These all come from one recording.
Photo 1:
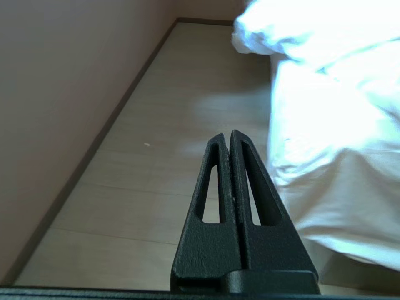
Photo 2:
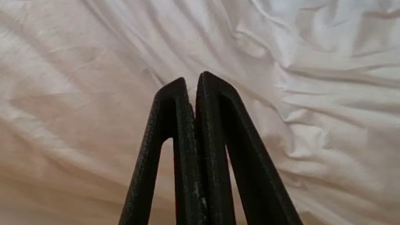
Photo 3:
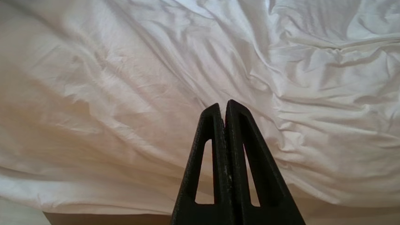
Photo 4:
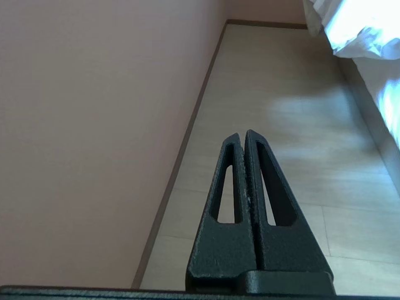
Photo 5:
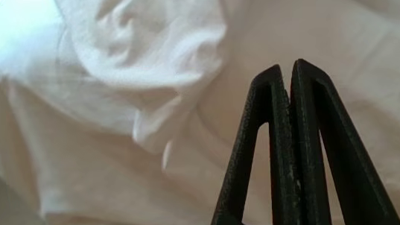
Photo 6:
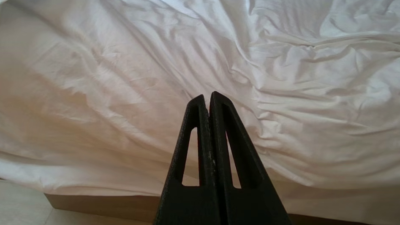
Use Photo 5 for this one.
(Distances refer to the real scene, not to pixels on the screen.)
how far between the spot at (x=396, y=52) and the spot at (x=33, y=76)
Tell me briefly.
The distance is about 31.2 cm.
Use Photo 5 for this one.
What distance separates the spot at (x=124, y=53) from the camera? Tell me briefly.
The spot at (x=124, y=53) sits about 35.5 cm away.
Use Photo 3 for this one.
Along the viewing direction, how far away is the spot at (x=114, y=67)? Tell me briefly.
Estimated at 41.5 cm.
